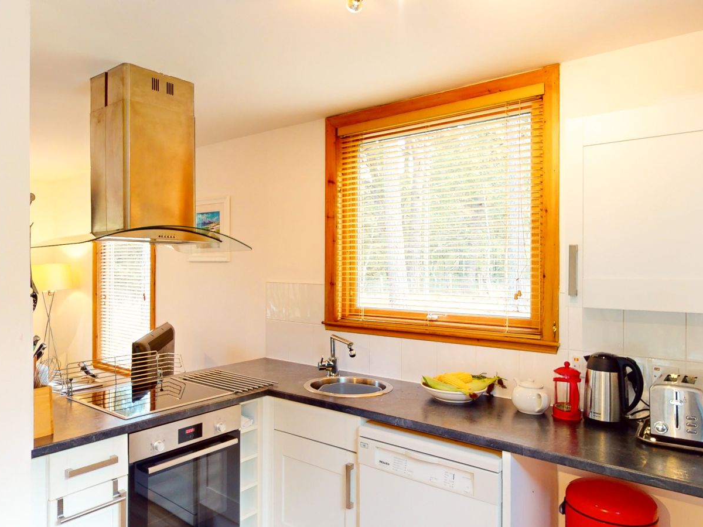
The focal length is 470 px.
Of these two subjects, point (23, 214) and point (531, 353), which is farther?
point (531, 353)

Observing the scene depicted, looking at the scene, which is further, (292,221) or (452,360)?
(292,221)

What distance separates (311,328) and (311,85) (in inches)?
55.6

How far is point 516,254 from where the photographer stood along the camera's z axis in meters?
2.21

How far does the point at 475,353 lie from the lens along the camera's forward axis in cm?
228

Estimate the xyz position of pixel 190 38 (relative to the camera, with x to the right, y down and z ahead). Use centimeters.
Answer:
(-64, -90, 185)

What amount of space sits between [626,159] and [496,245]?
2.29ft

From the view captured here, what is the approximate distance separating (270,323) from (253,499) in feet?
3.67

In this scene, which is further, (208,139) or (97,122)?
(208,139)

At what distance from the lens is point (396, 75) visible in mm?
2218

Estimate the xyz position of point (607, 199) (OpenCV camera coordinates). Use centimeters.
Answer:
(93, -23, 172)

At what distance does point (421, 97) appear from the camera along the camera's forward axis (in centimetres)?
246

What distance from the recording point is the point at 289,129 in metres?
3.03

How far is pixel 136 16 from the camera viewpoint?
66.4 inches

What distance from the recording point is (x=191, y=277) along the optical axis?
3636 mm

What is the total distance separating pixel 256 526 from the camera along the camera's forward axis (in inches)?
89.8

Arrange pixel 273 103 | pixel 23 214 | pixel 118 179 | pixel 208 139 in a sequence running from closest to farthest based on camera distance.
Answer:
pixel 23 214, pixel 118 179, pixel 273 103, pixel 208 139

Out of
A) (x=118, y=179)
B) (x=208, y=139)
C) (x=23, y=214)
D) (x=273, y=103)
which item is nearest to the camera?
(x=23, y=214)

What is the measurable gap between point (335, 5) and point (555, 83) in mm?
1063

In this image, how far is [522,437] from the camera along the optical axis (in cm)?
167

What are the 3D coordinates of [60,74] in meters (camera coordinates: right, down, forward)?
(-1.38, -0.89, 2.19)

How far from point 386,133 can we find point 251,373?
5.08 feet

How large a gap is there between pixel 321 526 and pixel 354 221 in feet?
5.21
